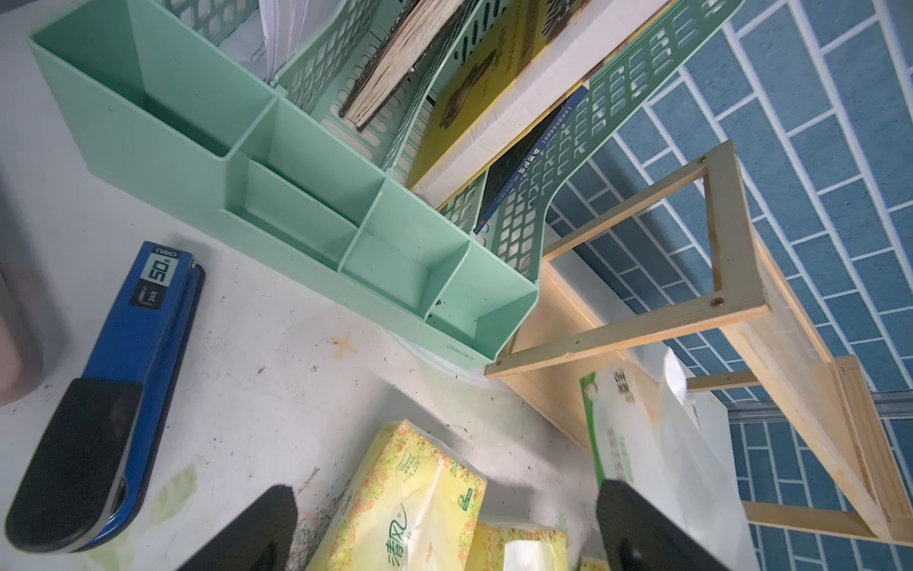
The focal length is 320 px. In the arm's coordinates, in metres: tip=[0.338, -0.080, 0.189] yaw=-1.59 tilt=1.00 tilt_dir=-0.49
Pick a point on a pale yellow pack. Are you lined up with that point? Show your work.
Pale yellow pack: at (404, 520)
Going straight down, the gripper lands at: (300, 460)
Offset right in the picture ≈ 0.063 m
Offset up in the picture ≈ -0.035 m
Picture right, in the arm's axes = (cos(yaw), sin(yaw)) = (cos(-1.59), sin(-1.59)) = (-0.019, -1.000)
Picture up, in the arm's axes = (-sin(yaw), cos(yaw)) = (1.000, -0.019)
Move = offset right * picture right + offset up * picture up = 0.063 * (-0.019, -1.000) + (-0.035) * (1.000, -0.019) = (-0.036, -0.062) m
New position = tip + move = (0.338, -0.080) + (-0.036, -0.062) = (0.302, -0.142) m
Distance to move = sqrt((-0.036)^2 + (-0.062)^2) = 0.072 m
Lined up (within 0.02 m)? 0.072 >= 0.02, so no
